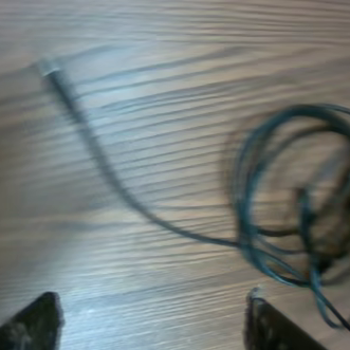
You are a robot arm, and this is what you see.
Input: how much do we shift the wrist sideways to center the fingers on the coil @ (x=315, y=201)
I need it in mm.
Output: Estimate: 150 mm to the right.
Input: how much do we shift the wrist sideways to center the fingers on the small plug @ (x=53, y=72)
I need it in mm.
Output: Estimate: 72 mm to the left.
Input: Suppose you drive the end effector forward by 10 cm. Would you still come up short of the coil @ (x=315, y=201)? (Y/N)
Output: Y
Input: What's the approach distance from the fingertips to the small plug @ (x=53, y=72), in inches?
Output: About 7.0 in, forward only.
